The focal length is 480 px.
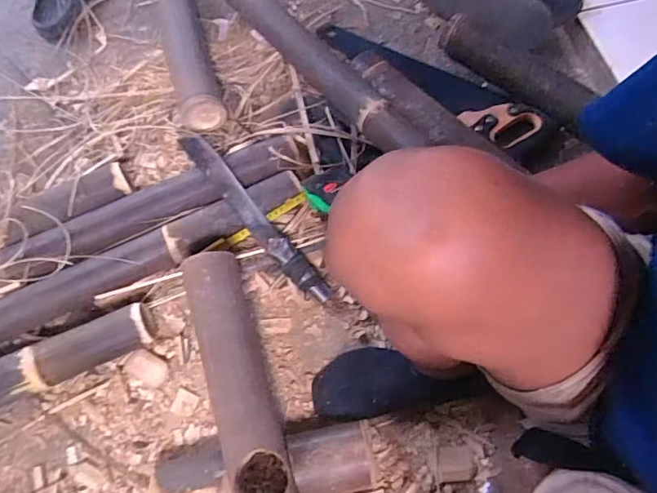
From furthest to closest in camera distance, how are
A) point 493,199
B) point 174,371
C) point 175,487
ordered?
point 174,371 > point 175,487 > point 493,199

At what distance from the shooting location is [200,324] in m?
0.602

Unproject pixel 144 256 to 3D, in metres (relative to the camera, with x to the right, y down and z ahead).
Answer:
(-0.267, 0.015, 0.697)

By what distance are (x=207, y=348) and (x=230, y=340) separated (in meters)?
0.029

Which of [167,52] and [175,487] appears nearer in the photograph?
[175,487]

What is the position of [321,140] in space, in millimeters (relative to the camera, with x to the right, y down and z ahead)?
(-12, -175, 796)

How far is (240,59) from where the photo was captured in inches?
35.43

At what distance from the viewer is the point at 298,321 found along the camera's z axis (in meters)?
0.719

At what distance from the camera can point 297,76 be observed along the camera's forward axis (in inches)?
33.86

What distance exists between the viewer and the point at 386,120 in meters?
0.734

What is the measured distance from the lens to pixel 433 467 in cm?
62.7

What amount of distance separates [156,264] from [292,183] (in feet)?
0.778

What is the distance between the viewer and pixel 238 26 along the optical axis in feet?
3.124

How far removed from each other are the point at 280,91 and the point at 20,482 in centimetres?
72.8

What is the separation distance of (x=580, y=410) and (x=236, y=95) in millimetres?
737

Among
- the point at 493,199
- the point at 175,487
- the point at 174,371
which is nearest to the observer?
the point at 493,199

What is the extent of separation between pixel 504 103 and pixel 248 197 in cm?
46.6

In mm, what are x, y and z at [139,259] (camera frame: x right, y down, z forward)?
(-273, 18, 694)

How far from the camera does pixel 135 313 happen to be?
670 mm

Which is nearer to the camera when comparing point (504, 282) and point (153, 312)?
point (504, 282)

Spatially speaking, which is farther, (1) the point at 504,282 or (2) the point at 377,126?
(2) the point at 377,126

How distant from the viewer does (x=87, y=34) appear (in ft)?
3.056

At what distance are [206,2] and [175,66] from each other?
9.35 inches
